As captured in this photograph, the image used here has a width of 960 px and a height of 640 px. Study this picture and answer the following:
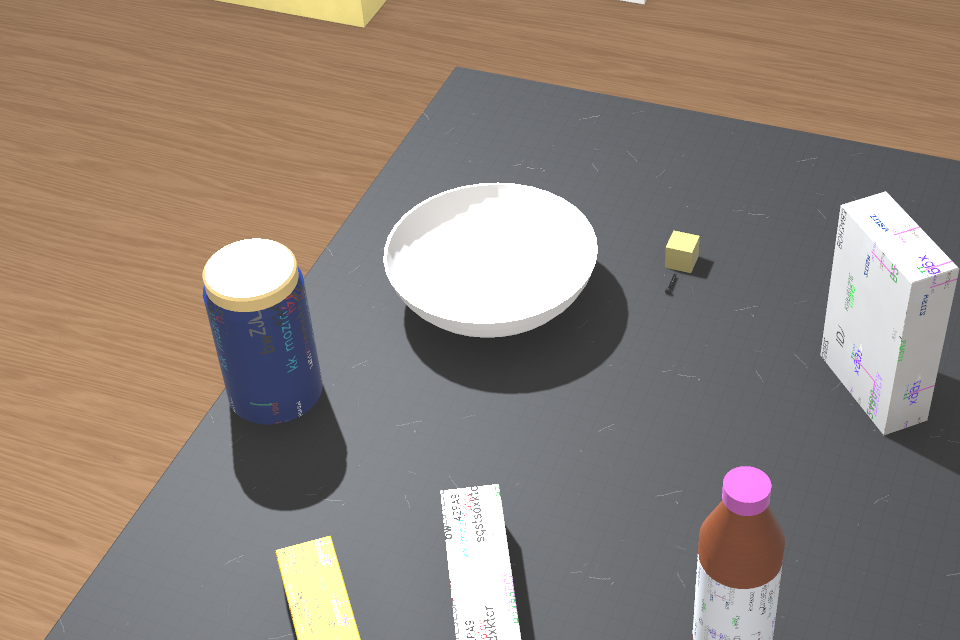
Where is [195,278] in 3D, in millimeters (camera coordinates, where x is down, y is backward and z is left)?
(-77, -2849, 528)

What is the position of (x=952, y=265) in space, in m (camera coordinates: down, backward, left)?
(-0.040, -1.121, -0.345)

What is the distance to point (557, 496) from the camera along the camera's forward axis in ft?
3.93

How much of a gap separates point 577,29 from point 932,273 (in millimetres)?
2348

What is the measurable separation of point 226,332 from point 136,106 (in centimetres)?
218.3

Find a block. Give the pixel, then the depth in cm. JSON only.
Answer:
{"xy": [682, 251], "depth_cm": 136.2}

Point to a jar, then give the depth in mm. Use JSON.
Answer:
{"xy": [262, 331], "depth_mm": 1190}

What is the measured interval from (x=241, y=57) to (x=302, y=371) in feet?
7.40

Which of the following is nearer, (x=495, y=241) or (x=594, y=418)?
(x=594, y=418)

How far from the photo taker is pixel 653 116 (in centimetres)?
154.9

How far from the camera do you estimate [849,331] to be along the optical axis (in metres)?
1.23

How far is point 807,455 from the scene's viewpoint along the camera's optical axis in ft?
3.98

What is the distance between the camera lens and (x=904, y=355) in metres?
1.16

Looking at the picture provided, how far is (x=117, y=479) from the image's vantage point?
98.38 inches

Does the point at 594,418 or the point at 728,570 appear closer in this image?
the point at 728,570

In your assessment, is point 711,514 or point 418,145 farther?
point 418,145

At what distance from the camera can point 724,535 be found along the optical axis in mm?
979

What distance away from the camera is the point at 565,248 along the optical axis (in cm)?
137.3

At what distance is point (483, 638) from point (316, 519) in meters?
0.20
